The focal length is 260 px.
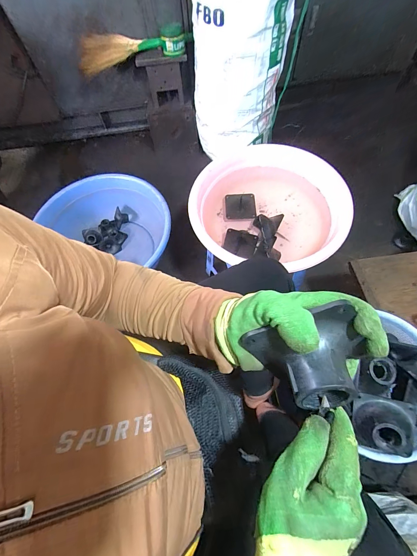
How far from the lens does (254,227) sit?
0.80 m

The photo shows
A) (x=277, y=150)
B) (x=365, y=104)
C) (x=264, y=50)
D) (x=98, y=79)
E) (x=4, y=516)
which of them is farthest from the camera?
(x=365, y=104)

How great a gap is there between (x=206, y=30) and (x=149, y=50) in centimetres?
37.4

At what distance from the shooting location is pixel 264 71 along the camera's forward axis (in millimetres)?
1115

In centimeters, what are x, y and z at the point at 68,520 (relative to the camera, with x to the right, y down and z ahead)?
(-7.4, 12.7, 13.8)

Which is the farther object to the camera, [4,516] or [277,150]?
[277,150]

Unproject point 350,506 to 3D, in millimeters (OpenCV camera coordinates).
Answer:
(94, 151, 175)

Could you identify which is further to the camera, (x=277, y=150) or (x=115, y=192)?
(x=115, y=192)

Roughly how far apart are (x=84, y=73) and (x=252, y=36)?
95.8 centimetres

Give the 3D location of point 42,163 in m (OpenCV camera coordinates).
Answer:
(-1.154, -0.798, 1.834)

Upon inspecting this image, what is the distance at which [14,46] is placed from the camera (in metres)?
1.38

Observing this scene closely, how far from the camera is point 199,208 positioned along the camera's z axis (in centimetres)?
75.6

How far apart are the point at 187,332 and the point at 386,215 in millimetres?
1666

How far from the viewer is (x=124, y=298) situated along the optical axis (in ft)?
1.04

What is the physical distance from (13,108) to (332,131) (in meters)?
2.02

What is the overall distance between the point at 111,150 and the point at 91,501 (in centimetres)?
198.7

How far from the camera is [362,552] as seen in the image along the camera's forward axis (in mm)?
359

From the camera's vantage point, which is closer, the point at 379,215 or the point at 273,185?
the point at 273,185

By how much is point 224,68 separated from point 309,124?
2.848 ft

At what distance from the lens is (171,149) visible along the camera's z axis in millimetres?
1685

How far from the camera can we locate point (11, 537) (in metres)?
0.12

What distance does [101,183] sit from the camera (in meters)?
1.32

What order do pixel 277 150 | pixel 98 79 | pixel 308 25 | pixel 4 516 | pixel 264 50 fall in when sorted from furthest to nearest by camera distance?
pixel 98 79, pixel 308 25, pixel 264 50, pixel 277 150, pixel 4 516
